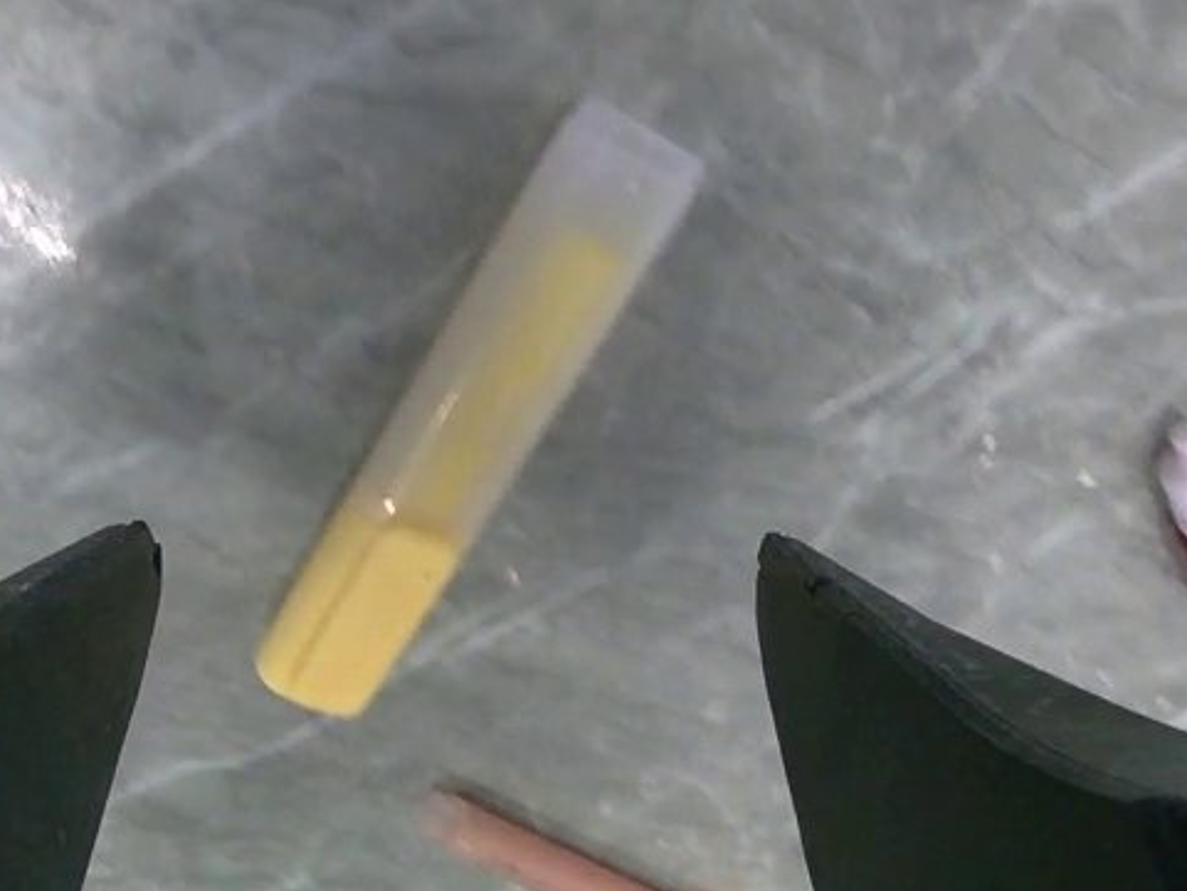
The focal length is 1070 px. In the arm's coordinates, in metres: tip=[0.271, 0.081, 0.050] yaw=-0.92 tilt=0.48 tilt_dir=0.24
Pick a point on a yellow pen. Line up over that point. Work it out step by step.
Yellow pen: pixel (598, 213)
Where the gripper would land: (425, 463)
Error right in the image ≈ 0.027 m
Error up in the image ≈ 0.041 m
Image right, in the arm's axes = (cos(yaw), sin(yaw)) = (cos(-0.92), sin(-0.92)) = (0.606, -0.796)
Image up, in the arm's axes = (-sin(yaw), cos(yaw)) = (0.796, 0.606)
Move = error right × image right + error up × image up = 0.027 × (0.606, -0.796) + 0.041 × (0.796, 0.606) = (0.049, 0.003) m
Goal = tip + move = (0.271, 0.081) + (0.049, 0.003) = (0.320, 0.084) m
Distance to move = √(0.049² + 0.003²) = 0.049 m
Lined up already (within 0.02 m)? 0.049 ≥ 0.02, so no
